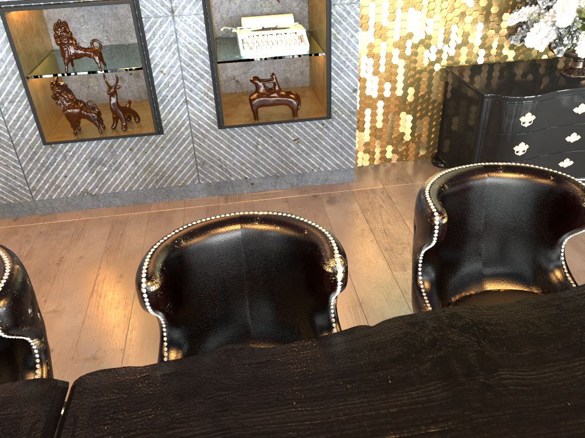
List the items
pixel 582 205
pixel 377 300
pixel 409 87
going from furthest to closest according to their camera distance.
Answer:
pixel 409 87, pixel 377 300, pixel 582 205

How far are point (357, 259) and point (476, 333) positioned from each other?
1.76 meters

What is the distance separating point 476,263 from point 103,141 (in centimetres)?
253

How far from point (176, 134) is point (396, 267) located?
1.63 m

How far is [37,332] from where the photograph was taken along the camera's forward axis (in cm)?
124

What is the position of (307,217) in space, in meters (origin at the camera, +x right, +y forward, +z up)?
(0.10, 3.33, -0.02)

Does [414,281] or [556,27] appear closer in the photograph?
[414,281]

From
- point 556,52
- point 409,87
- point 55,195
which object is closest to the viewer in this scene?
point 556,52

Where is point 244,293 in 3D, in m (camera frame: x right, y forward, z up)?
(-0.13, 1.37, -0.22)

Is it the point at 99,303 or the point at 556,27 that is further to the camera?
the point at 556,27

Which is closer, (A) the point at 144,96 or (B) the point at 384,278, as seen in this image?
(B) the point at 384,278

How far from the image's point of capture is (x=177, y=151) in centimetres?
337

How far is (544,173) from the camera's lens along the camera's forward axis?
57.5 inches

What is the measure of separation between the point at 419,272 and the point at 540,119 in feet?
7.02

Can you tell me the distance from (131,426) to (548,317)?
97 centimetres

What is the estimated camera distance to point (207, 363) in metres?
1.13

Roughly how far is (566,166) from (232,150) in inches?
88.3

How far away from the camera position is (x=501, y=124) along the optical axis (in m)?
3.12

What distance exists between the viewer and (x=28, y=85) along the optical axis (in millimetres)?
2976

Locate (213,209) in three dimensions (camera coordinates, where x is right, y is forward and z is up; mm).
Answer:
(-541, 3462, 29)

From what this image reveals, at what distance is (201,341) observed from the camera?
4.43 feet

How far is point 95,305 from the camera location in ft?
8.80

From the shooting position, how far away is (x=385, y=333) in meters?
1.19
